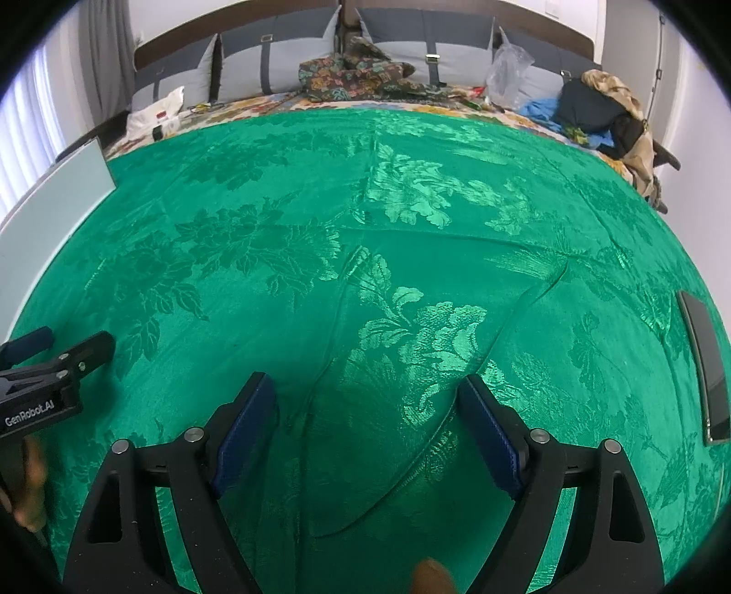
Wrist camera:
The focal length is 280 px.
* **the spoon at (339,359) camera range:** spoon not visible
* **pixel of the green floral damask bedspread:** (411,206)
